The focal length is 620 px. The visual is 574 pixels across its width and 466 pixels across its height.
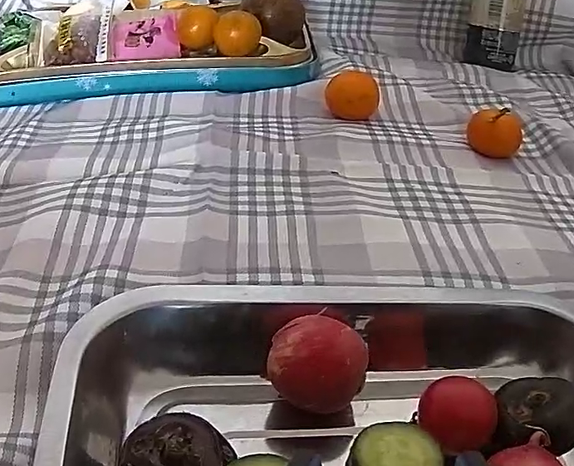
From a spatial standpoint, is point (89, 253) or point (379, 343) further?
point (89, 253)

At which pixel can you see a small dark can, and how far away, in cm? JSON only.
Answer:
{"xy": [494, 26], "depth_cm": 59.0}

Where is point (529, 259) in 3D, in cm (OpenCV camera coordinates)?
(13.6, 1.3, 33.0)

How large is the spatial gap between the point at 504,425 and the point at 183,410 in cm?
13.7

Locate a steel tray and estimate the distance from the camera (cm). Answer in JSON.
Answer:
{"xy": [86, 345], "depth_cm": 24.9}

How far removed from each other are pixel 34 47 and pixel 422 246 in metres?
0.372

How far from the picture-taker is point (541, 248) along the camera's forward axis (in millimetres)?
338

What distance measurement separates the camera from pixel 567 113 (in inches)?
20.46

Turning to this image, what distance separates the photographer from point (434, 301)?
281mm

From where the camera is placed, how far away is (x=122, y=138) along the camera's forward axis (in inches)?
16.85

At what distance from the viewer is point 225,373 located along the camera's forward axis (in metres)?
0.272

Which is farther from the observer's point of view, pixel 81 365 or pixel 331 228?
pixel 331 228

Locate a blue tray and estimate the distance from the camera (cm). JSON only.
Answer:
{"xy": [153, 76], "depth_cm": 47.9}

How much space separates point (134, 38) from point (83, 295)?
28.9 cm

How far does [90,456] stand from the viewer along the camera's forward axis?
8.67 inches

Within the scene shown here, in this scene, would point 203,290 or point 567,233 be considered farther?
point 567,233

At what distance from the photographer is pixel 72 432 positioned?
0.214 meters

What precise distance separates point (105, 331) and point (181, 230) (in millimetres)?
92

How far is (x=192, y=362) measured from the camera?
0.886ft

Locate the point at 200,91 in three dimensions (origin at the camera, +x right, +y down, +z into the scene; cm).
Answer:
(-7.1, -11.3, 48.6)
